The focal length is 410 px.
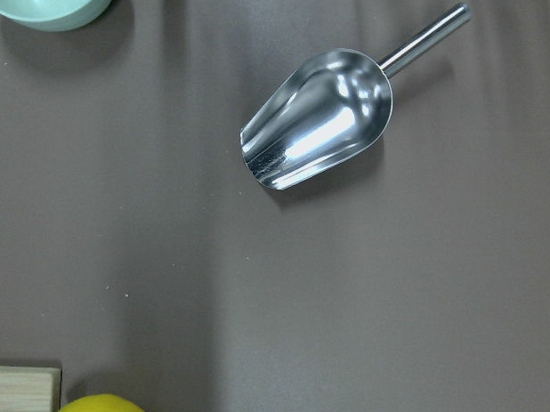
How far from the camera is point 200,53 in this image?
0.410m

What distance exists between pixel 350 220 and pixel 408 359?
13.7 cm

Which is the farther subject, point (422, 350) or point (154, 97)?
point (154, 97)

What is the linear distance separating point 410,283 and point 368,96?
0.580 feet

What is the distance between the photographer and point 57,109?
0.405 meters

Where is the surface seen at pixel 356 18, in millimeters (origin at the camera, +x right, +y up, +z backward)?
(82, 190, -413)

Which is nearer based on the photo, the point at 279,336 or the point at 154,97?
the point at 279,336

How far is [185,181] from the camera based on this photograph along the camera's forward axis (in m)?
0.396

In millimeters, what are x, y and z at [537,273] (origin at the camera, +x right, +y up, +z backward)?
(247, -64, -383)

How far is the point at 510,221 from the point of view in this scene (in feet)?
1.275

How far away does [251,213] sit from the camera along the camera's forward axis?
0.392 meters

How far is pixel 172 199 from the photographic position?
39.5 centimetres

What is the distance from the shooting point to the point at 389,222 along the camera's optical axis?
15.34 inches

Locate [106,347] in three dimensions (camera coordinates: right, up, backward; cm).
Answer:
(-15.5, -13.0, -38.0)

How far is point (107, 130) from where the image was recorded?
1.320ft

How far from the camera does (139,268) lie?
38.8cm

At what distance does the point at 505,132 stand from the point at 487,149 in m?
0.026

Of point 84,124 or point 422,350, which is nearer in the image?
point 422,350

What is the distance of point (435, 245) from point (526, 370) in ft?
0.455

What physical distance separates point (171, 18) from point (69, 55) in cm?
10.8

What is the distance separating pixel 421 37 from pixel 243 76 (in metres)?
0.168
